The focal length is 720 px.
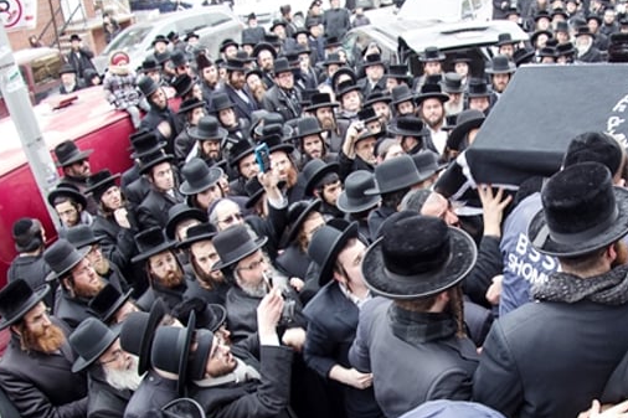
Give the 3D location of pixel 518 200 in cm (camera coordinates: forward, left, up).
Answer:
(420, -123, 6)

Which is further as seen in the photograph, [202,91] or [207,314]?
[202,91]

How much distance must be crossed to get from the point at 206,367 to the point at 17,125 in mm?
4428

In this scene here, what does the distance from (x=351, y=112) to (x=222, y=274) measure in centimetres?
457

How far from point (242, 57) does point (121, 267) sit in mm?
7109

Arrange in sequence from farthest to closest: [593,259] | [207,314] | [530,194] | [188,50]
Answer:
[188,50], [207,314], [530,194], [593,259]

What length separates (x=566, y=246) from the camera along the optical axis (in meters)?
2.37

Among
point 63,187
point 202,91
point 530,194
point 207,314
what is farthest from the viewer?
point 202,91

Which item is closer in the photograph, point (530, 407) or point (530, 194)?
point (530, 407)

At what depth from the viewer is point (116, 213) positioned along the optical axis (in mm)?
6984

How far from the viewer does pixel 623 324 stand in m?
2.32

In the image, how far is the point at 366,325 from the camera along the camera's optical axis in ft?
10.8

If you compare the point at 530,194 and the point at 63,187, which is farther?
the point at 63,187

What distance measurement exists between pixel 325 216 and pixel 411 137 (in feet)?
5.09

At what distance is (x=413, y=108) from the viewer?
8.19 meters

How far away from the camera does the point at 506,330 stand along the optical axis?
94.7 inches

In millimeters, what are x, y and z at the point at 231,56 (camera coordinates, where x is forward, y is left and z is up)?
(12588, 1216, 2425)

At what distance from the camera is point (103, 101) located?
33.2 ft

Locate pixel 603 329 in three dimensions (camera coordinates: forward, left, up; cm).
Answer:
(232, -100, -41)

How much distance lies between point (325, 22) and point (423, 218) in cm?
1639

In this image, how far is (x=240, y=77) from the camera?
10869mm

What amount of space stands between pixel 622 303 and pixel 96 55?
89.3 ft

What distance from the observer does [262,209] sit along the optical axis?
653 cm
